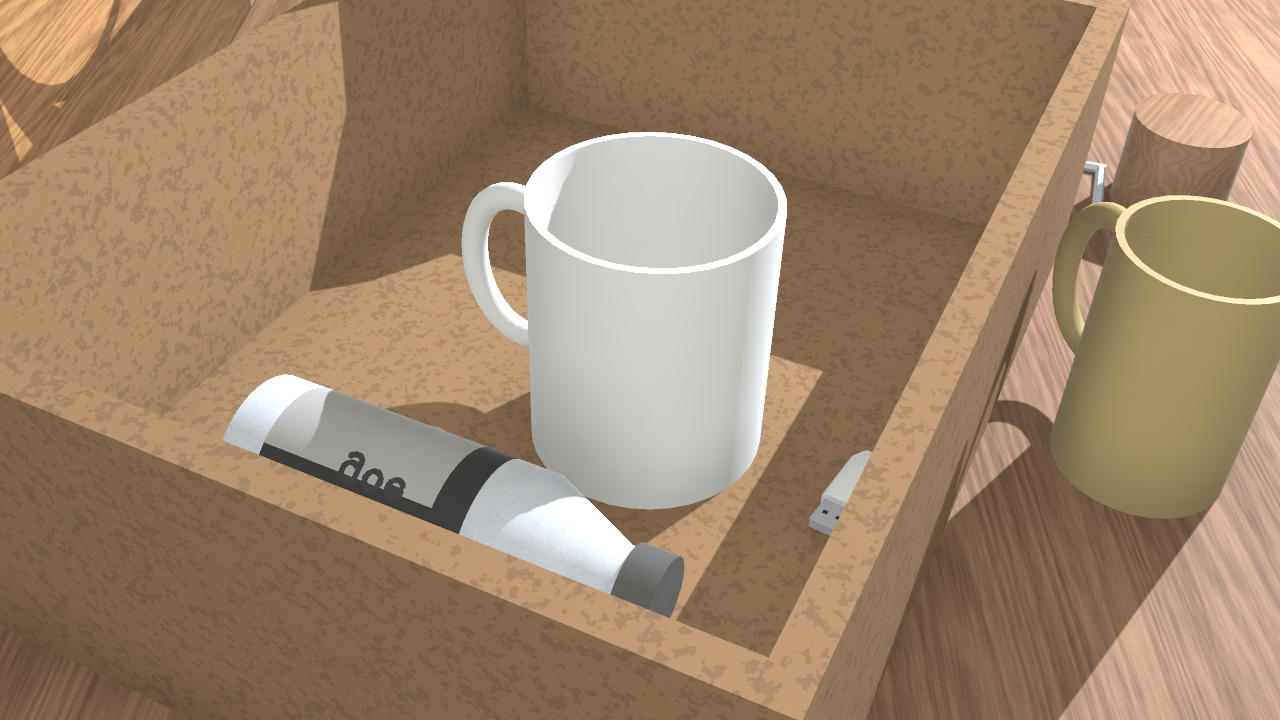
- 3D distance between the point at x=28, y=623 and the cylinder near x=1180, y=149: 0.521 m
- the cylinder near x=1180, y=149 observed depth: 0.604 m
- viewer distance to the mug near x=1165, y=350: 0.433 m
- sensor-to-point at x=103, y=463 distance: 0.330 m
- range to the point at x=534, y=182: 0.442 m
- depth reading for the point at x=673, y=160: 0.474 m
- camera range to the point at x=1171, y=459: 0.458 m
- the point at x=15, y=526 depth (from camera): 0.375 m
